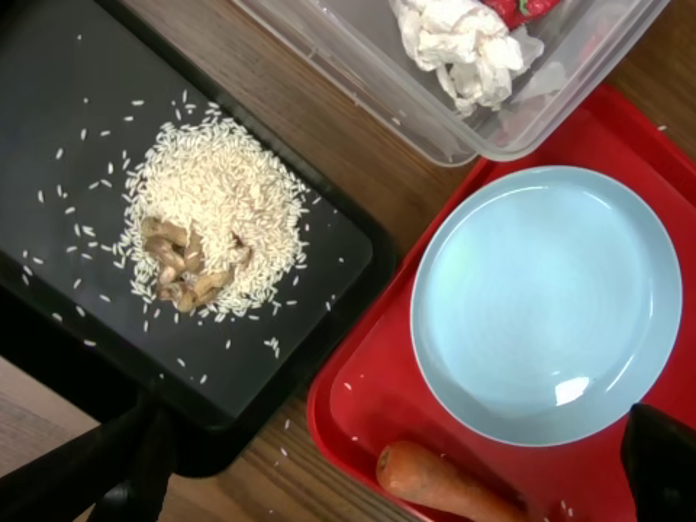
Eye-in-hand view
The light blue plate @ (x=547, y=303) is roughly 18.2 cm across.
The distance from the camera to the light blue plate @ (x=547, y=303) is 32.3 cm.
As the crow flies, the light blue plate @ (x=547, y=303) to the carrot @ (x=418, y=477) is 14.2 cm.
